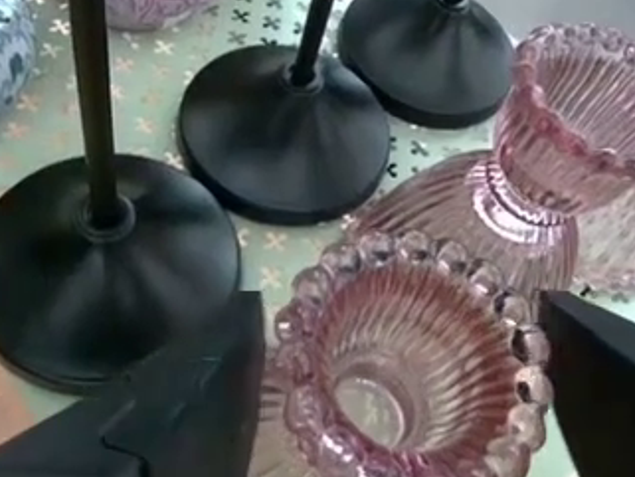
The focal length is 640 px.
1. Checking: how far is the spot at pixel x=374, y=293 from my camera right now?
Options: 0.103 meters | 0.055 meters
0.103 meters
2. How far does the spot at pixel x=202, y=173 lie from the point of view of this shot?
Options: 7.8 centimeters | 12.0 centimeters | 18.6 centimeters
18.6 centimeters
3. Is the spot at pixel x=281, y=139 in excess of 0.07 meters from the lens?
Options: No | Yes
Yes
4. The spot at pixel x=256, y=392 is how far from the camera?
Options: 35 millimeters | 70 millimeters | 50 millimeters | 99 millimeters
99 millimeters
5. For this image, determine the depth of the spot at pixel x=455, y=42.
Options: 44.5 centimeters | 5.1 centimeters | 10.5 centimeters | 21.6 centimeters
21.6 centimeters
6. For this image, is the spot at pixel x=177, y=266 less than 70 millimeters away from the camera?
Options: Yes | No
No
